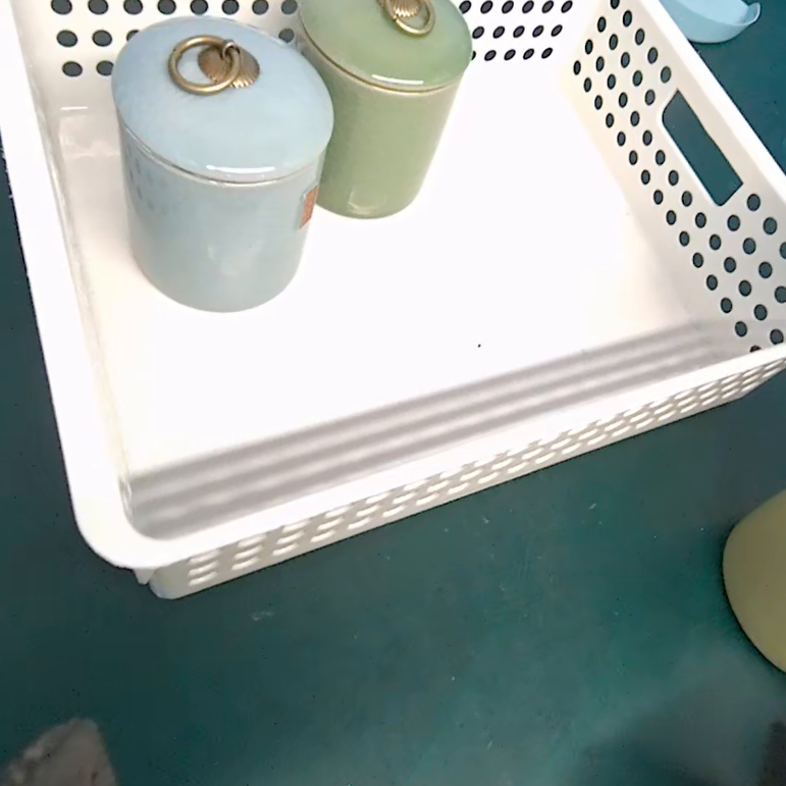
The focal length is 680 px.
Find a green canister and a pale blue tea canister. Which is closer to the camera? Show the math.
Green canister: pixel (385, 40), depth ≈ 28.5 cm
Pale blue tea canister: pixel (222, 99), depth ≈ 24.0 cm
Comparison: 24.0 < 28.5
Answer: pale blue tea canister
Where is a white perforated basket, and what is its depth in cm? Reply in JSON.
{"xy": [569, 303], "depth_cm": 36.2}
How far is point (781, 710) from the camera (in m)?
0.293
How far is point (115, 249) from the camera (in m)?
0.299
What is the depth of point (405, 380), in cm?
31.1
